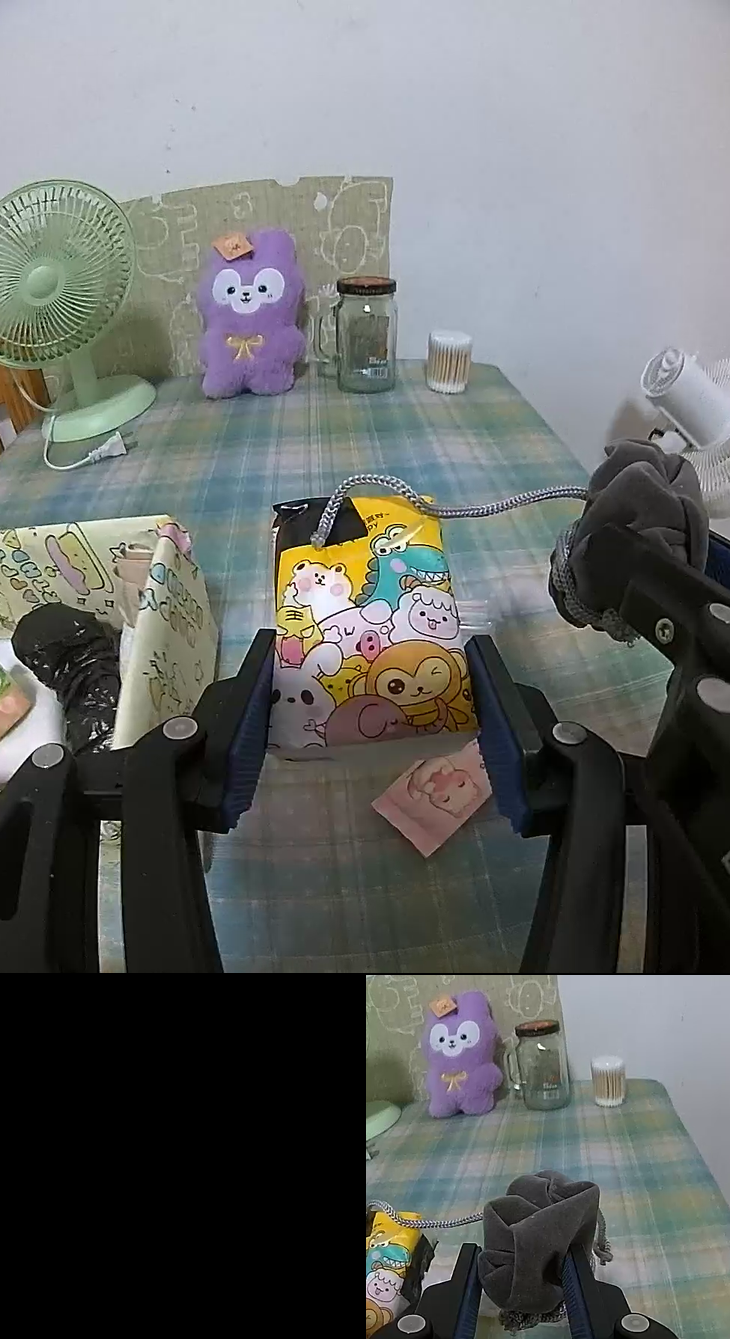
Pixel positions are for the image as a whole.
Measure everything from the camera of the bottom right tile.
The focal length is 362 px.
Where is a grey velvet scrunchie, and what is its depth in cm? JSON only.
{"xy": [536, 1230], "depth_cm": 11.0}
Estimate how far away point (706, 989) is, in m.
0.55
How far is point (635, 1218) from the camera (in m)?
0.35
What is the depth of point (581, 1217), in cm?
11.9
